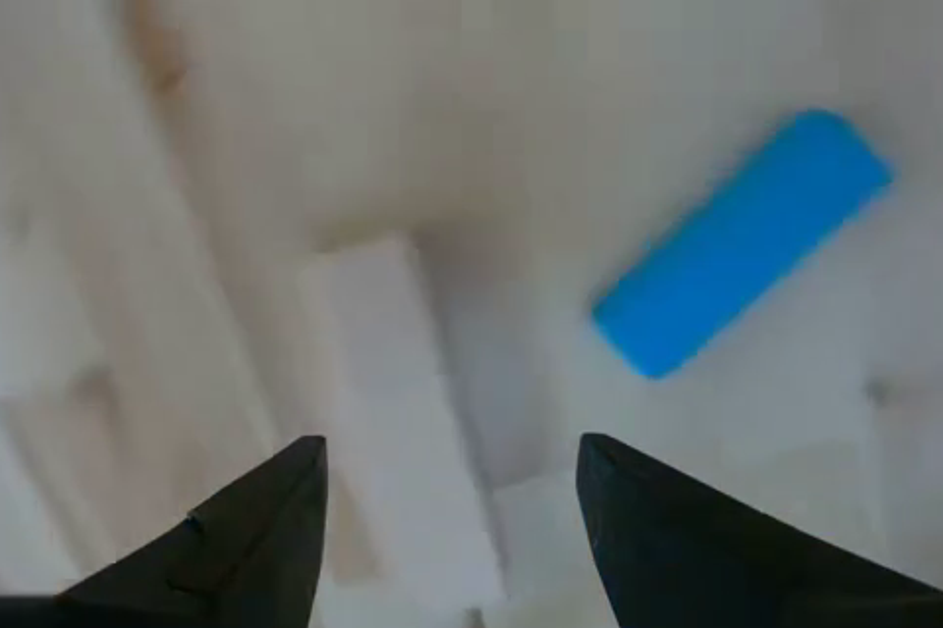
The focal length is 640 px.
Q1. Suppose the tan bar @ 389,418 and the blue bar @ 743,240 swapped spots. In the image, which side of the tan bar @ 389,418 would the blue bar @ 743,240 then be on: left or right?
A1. Left.

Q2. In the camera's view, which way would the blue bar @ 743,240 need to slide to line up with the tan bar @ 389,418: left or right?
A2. Left.

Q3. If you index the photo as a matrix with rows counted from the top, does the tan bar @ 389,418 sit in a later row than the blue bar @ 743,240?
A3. Yes.

